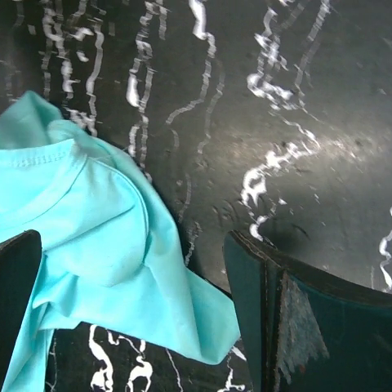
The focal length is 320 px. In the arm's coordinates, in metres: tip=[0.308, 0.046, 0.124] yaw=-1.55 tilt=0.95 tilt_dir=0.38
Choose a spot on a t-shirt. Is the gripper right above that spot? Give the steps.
T-shirt: pixel (10, 212)
Where the gripper would land: (199, 218)
Gap right in the image ≈ -0.127 m
Gap up in the image ≈ 0.005 m
Image right, in the arm's axes = (cos(yaw), sin(yaw)) = (cos(-1.55), sin(-1.55)) = (0.021, -1.000)
Image up, in the arm's axes = (-sin(yaw), cos(yaw)) = (1.000, 0.021)
Move = gap right × image right + gap up × image up = -0.127 × (0.021, -1.000) + 0.005 × (1.000, 0.021) = (0.002, 0.127) m
Target = tip + move = (0.308, 0.046) + (0.002, 0.127) = (0.310, 0.173) m
Distance to move = √(0.002² + 0.127²) = 0.127 m
Lined up (within 0.02 m)? 0.127 ≥ 0.02, so no
